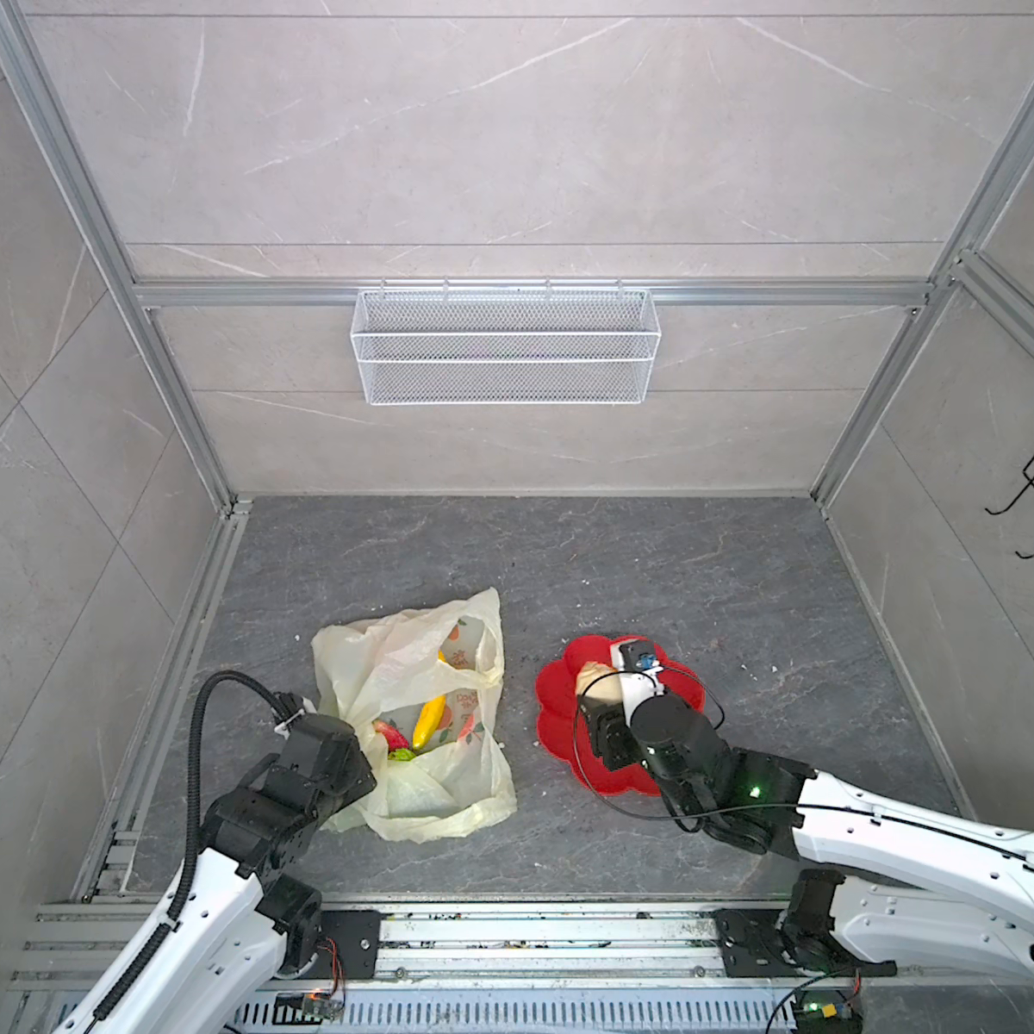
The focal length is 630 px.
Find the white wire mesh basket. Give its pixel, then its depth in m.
(406, 355), 0.952 m
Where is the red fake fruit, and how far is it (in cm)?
(395, 740), 89.1 cm
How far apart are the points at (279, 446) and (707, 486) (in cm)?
82.9
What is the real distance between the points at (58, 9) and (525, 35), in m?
0.518
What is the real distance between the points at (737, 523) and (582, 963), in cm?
78.8
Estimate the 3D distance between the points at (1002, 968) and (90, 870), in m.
1.028
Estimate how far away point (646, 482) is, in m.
1.244
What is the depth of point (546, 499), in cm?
123.1
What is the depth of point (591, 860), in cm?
81.7
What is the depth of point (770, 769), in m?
0.582
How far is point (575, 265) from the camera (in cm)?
91.7
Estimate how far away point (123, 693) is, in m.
0.947
